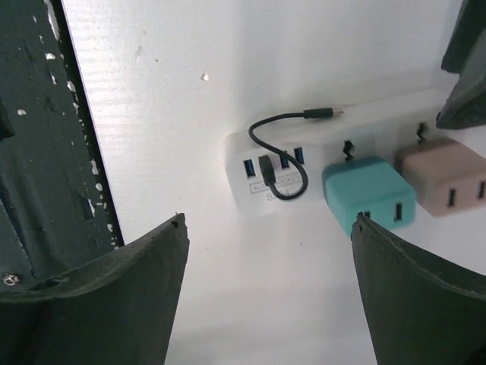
Which direction, as seen by the camera, would carry the white power strip away from the plug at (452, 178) rather than toward it: right or left?
Answer:
left
Which way should the teal adapter slide to get closer to the centre of the photo, left or right?
Answer:
left
An instruction says 'move ___ from the plug to reach the white power strip' in the camera's view. Which word would make it wrong, right or left?
Answer:
right
Judged from the camera's view, is the sentence 'the teal adapter is not on the gripper's left' true or false?
Answer:
true
